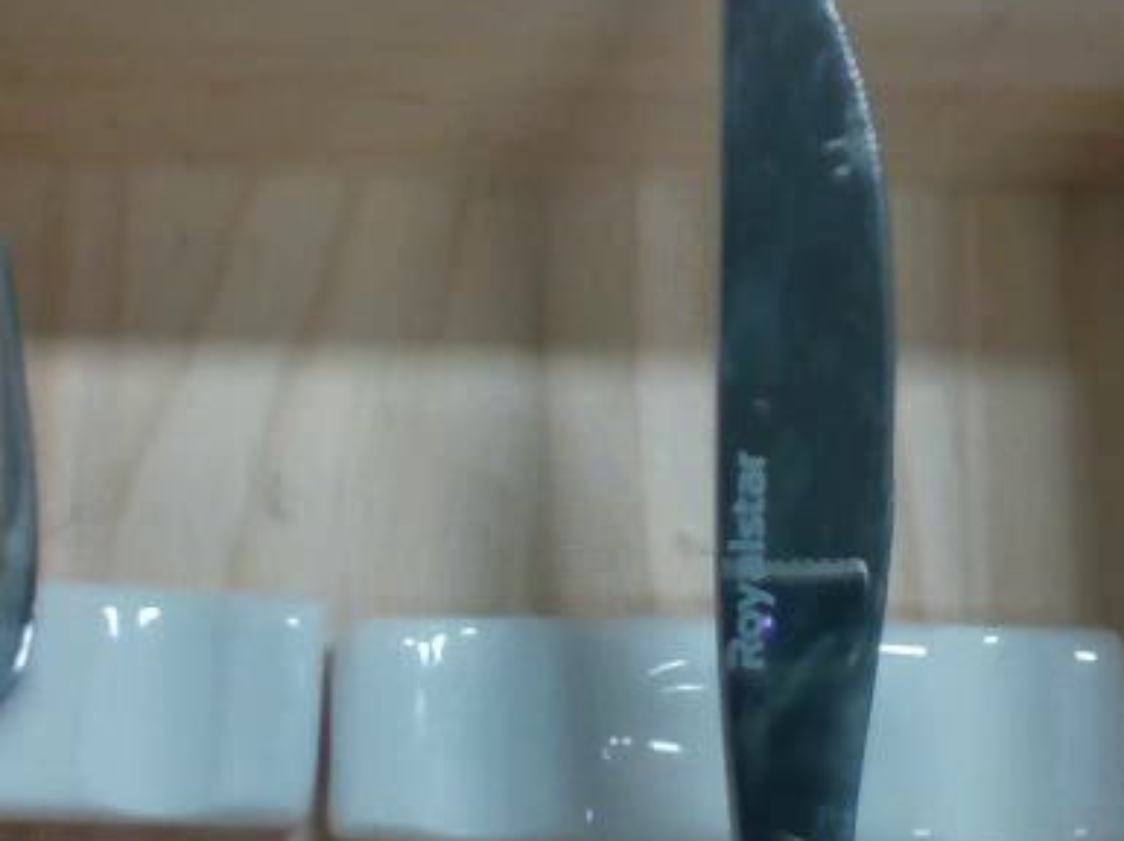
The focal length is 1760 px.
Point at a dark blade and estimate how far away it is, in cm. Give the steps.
Position in the image: (804, 343)
Edge pixels: (719, 461), (888, 461)
Size in pixels = 888 - 719 = 169 px
Physical size ≈ 1.6 cm
Distance from the camera = focal length · physical size / size in pixels = 1760 · 1.6 / 169 = 16.7 cm
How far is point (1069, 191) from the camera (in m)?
0.27
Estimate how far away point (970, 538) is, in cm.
25.9
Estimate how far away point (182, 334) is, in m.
0.26
